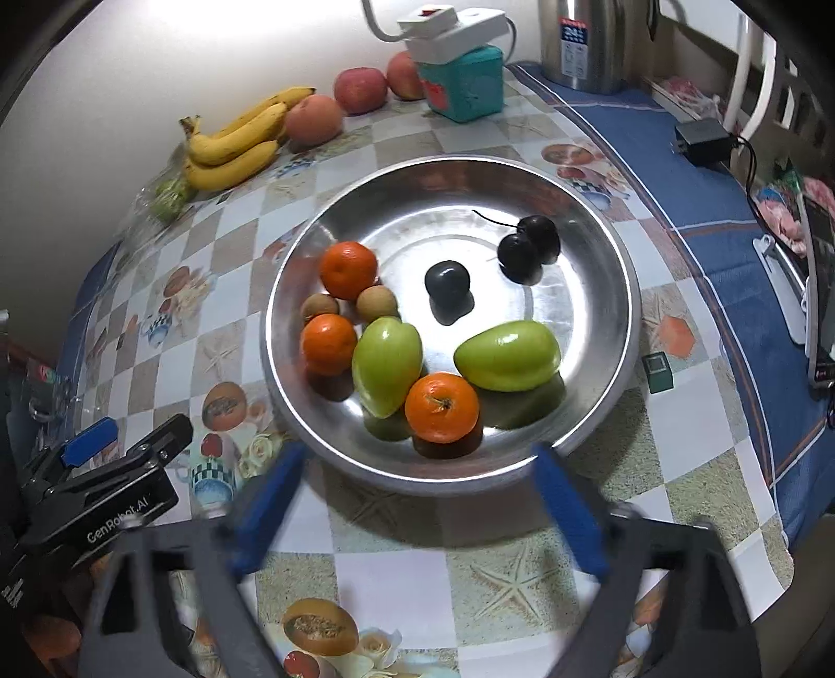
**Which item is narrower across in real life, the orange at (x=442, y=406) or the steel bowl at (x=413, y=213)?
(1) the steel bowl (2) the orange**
(2)

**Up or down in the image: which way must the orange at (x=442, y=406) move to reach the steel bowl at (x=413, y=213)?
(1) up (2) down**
(1)

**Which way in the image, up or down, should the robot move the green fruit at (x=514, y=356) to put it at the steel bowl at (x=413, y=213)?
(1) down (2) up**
(2)

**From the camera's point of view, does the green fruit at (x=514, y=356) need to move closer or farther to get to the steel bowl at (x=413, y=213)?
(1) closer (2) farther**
(2)

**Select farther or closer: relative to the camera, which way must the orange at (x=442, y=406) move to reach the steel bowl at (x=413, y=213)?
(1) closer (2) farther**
(2)

